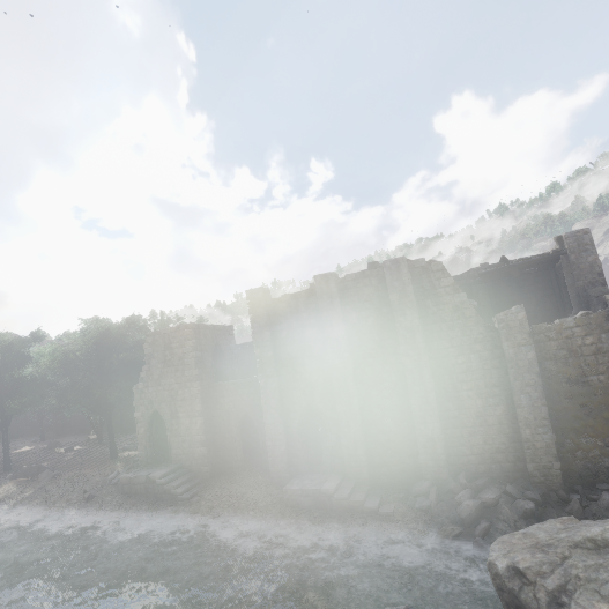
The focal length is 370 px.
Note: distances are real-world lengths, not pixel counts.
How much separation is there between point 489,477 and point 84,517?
23.6m

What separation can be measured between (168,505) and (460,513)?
55.0 feet

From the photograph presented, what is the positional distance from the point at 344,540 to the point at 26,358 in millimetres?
31566

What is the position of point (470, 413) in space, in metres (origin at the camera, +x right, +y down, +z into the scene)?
(8.79, 5.83, 19.93)

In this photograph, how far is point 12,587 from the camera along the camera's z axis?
1634 centimetres

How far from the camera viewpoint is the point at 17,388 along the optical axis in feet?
103

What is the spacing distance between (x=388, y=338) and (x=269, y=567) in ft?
42.5

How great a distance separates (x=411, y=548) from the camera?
646 inches

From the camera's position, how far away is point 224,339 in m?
30.2

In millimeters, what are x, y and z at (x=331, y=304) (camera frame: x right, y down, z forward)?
(1573, 71, 22684)

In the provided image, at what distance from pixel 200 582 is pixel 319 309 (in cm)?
1494

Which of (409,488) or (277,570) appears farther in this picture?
(409,488)

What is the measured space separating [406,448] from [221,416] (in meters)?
12.8

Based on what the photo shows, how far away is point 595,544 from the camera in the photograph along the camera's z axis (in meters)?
11.3

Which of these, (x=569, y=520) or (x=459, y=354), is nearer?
(x=569, y=520)

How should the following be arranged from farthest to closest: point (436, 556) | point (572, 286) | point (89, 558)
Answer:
1. point (572, 286)
2. point (89, 558)
3. point (436, 556)

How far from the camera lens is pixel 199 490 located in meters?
23.5

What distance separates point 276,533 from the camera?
60.9 ft

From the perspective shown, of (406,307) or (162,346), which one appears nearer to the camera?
(406,307)

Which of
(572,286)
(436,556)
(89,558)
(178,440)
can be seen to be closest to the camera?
(436,556)

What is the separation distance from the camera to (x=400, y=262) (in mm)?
21459

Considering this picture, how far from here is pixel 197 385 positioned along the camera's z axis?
25648 millimetres

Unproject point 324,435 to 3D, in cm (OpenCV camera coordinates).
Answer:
(157, 1090, 3044)
